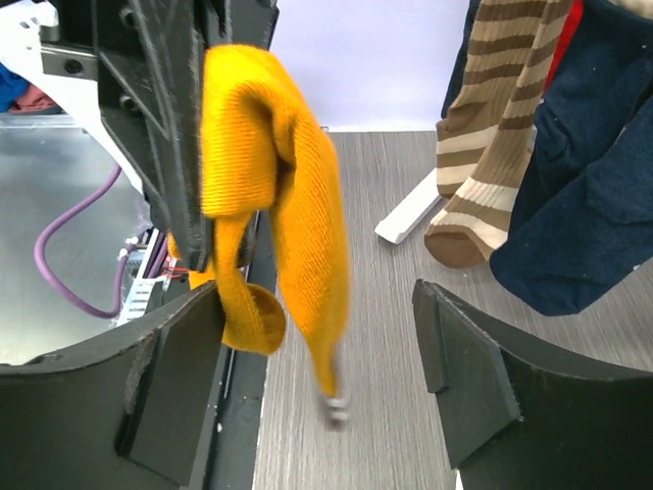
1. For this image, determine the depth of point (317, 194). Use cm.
Around 11 cm.
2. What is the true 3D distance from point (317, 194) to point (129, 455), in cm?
Around 8 cm.
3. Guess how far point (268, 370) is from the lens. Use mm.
Around 399 mm.
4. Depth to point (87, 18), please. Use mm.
Around 139 mm.
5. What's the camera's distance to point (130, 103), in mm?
Around 143 mm.
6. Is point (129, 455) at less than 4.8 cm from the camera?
No.
